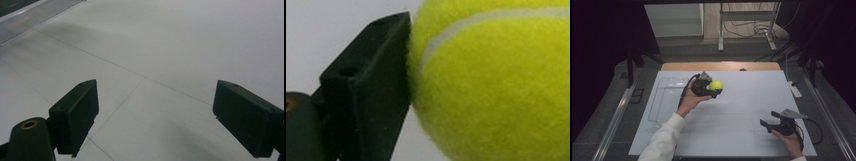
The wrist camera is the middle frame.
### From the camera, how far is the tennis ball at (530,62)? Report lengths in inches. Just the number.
2.3

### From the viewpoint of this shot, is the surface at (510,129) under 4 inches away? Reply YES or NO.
YES

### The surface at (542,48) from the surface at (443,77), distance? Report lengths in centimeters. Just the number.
2.0

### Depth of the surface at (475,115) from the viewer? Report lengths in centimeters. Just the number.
6.5

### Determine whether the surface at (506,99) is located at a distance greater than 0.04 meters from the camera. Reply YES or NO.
YES

